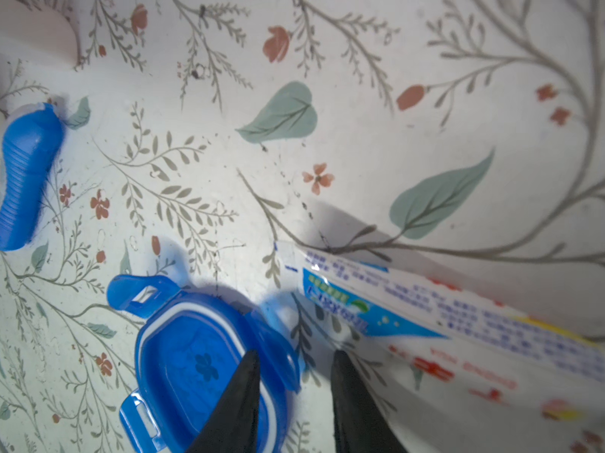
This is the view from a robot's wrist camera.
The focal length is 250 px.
Query: How far does point (x=475, y=26) lie from the point of view of this shot?
Result: 7.3 cm.
Query: Find the depth of the toothpaste tube @ (x=446, y=326).
Result: 7.3 cm.
Query: Distance from point (x=292, y=149) to the toothpaste tube @ (x=446, y=326)?
Result: 7.4 cm.
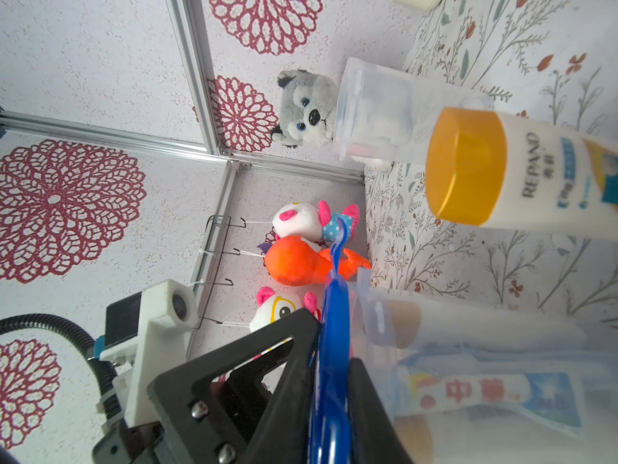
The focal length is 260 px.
Query: How far does point (x=496, y=423) lie from the point of view of this shot?
Result: 10.2 cm.
Query: Find the depth of point (x=151, y=28).
Result: 51.7 cm.
Query: Distance from point (x=56, y=246) to point (x=184, y=128)?
Result: 37.5 cm.
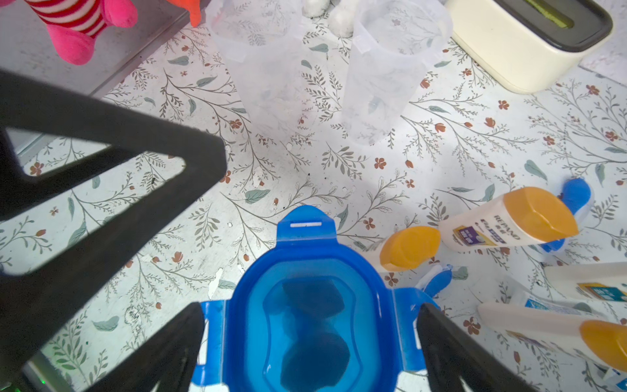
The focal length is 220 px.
Query: How far does the blue tabbed lid @ (x=305, y=244) lie from the point of view of this shot?
Result: 11.5 cm.
Query: Find the depth of point (x=192, y=147).
Result: 6.8 cm.
Query: Distance from the blue tabbed lid @ (x=305, y=244) to point (x=429, y=190)?
Result: 23.4 cm.
